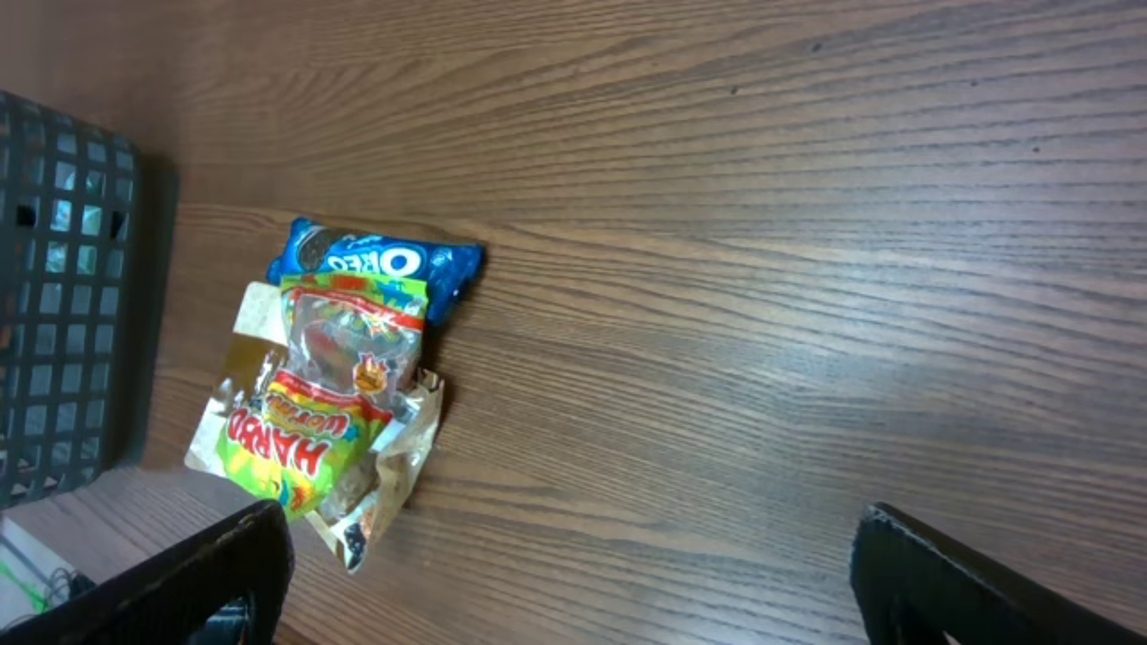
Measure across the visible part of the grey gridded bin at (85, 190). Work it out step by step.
Actual size ≈ 34.0 cm
Edge pixels: (87, 124), (87, 482)
Size in the image = 482 - 124 = 358 px
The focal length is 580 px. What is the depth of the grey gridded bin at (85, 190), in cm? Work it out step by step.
Depth = focal length × actual size / size in the image = 580 × 34.0 / 358 = 55.1 cm
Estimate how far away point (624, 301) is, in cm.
35.1
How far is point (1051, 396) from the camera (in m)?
0.252
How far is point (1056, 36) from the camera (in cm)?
25.7
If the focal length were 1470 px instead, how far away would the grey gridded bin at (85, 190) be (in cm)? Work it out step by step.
Depth = focal length × actual size / size in the image = 1470 × 34.0 / 358 = 139.6 cm
